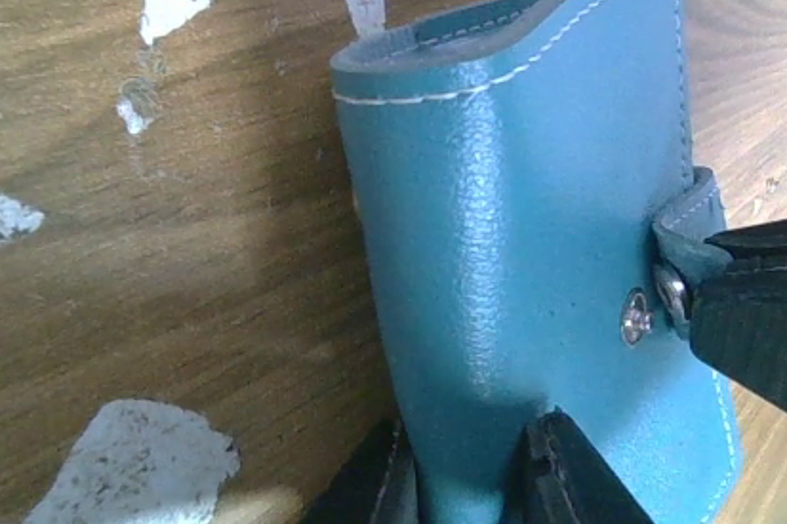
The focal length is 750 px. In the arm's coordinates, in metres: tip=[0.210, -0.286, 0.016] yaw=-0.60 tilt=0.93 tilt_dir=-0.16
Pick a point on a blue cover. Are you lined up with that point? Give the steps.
Blue cover: pixel (517, 122)
Spot straight below the gripper: (471, 464)
Error right in the picture ≈ -0.012 m (measured in the arm's xy plane; from this camera angle, the point appears right of the landing spot)
Error up in the picture ≈ 0.043 m
Picture right, in the arm's axes = (cos(yaw), sin(yaw)) = (cos(-0.60), sin(-0.60)) = (0.825, -0.565)
Picture up, in the arm's axes = (-sin(yaw), cos(yaw)) = (0.565, 0.825)
Move = error right × picture right + error up × picture up = -0.012 × (0.825, -0.565) + 0.043 × (0.565, 0.825) = (0.014, 0.042) m
New position = tip + move = (0.210, -0.286) + (0.014, 0.042) = (0.224, -0.244) m
Distance to move = √(0.014² + 0.042²) = 0.044 m
Lined up (within 0.02 m)? 0.044 ≥ 0.02, so no
